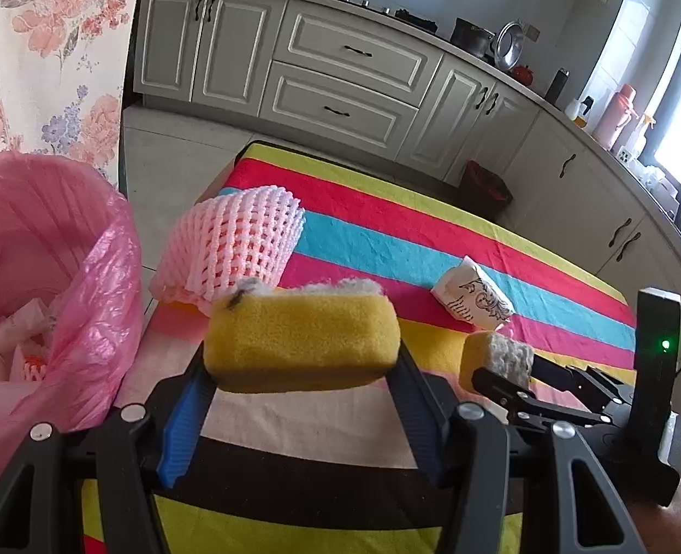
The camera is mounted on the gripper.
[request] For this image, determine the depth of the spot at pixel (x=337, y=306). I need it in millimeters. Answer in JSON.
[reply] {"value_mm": 105}
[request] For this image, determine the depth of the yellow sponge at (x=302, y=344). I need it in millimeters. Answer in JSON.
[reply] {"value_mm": 97}
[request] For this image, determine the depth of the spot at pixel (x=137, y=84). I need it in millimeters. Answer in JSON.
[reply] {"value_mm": 1365}
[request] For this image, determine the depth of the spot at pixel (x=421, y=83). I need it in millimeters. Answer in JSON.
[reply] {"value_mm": 1363}
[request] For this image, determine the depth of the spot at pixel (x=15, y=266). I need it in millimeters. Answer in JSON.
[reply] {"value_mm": 212}
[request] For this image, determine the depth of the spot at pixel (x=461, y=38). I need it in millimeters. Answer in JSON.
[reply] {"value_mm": 1230}
